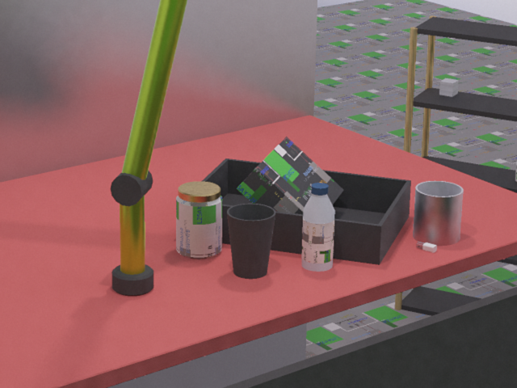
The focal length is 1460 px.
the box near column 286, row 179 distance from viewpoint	2.73 m
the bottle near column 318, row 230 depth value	2.57 m
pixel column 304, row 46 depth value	3.42 m
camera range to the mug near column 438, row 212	2.70 m
